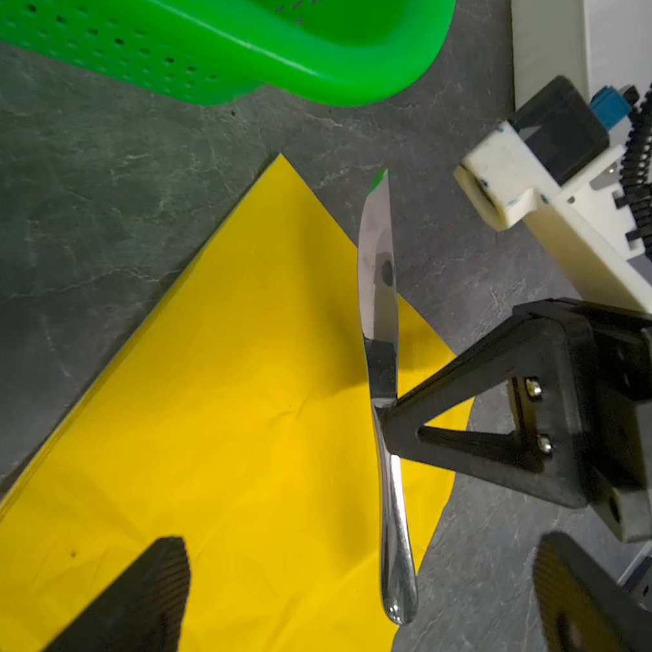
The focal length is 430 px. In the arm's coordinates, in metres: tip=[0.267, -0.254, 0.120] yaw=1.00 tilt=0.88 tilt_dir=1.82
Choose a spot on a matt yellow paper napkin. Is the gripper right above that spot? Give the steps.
Matt yellow paper napkin: pixel (195, 436)
Going straight down, the gripper lands at: (181, 480)
Gap right in the picture ≈ 0.004 m
Gap up in the picture ≈ 0.016 m
Picture right, in the arm's axes = (cos(yaw), sin(yaw)) = (cos(1.00), sin(1.00)) = (0.540, 0.841)
Picture up, in the arm's axes = (-sin(yaw), cos(yaw)) = (-0.841, 0.540)
Move = gap right · picture right + gap up · picture up = 0.004 · (0.540, 0.841) + 0.016 · (-0.841, 0.540) = (-0.011, 0.012) m
Target = tip + move = (0.267, -0.254) + (-0.011, 0.012) = (0.256, -0.242) m
Distance to move = √((-0.011)² + 0.012²) = 0.016 m
Lined up (within 0.02 m)? 0.016 < 0.02, so yes
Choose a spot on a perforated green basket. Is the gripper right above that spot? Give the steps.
Perforated green basket: pixel (127, 22)
Going straight down, the gripper lands at: (181, 480)
Gap right in the picture ≈ -0.047 m
Gap up in the picture ≈ 0.106 m
Picture right, in the arm's axes = (cos(yaw), sin(yaw)) = (cos(1.00), sin(1.00)) = (0.540, 0.841)
Picture up, in the arm's axes = (-sin(yaw), cos(yaw)) = (-0.841, 0.540)
Move = gap right · picture right + gap up · picture up = -0.047 · (0.540, 0.841) + 0.106 · (-0.841, 0.540) = (-0.115, 0.018) m
Target = tip + move = (0.267, -0.254) + (-0.115, 0.018) = (0.152, -0.236) m
Distance to move = √((-0.115)² + 0.018²) = 0.116 m
Lined up (within 0.02 m)? 0.116 ≥ 0.02, so no
